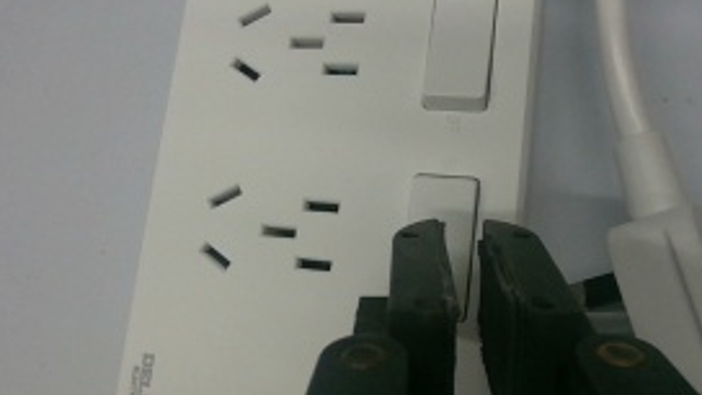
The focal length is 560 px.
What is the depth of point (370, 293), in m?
0.117
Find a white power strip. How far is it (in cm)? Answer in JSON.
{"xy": [347, 130], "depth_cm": 12.3}
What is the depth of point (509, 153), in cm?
11.6
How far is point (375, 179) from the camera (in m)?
0.120
